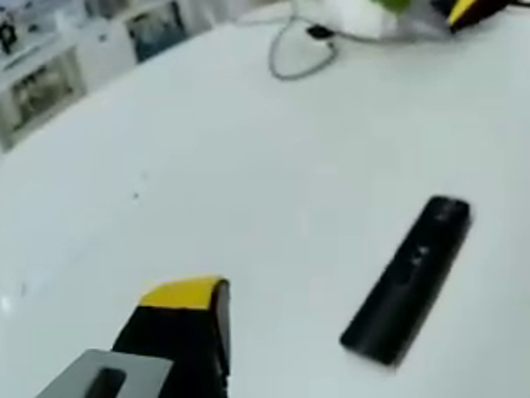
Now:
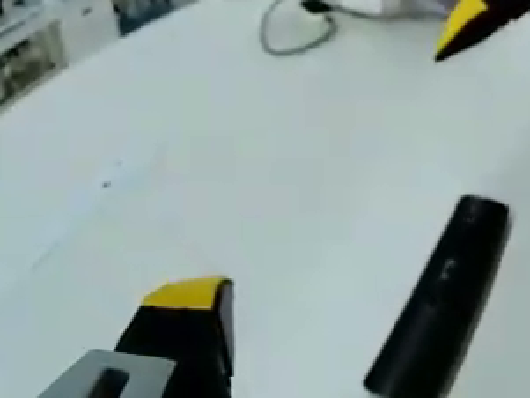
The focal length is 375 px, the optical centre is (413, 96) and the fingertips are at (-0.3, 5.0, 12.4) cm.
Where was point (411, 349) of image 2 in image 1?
[383, 318]
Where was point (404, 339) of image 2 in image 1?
[376, 309]
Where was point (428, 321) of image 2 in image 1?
[399, 296]
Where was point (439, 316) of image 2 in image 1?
[409, 292]
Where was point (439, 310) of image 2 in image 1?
[409, 288]
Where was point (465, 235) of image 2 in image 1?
[438, 229]
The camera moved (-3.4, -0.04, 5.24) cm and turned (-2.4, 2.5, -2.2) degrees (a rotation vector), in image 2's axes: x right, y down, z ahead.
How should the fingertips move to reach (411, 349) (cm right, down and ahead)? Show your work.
In image 1: (383, 318)
Lens distortion: too large to triangulate
Depth ≈ 16.8 cm
Right of the camera ≈ -0.1 cm
Down from the camera ≈ 13.6 cm
From the fingertips = (right, down, depth) - fingertips = (-0.1, 13.6, 16.8) - (-0.3, 5.0, 12.4) = (0.2, 8.6, 4.4) cm
If I closed now, would that point be between the fingertips? no
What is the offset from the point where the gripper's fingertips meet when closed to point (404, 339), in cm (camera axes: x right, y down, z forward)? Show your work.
In image 1: (376, 309)
Lens distortion: too large to triangulate
Depth ≈ 17.4 cm
Right of the camera ≈ -0.5 cm
Down from the camera ≈ 13.3 cm
From the fingertips = (right, down, depth) - fingertips = (-0.5, 13.3, 17.4) - (-0.3, 5.0, 12.4) = (-0.2, 8.3, 5.0) cm
If I closed now, would that point be between the fingertips? no
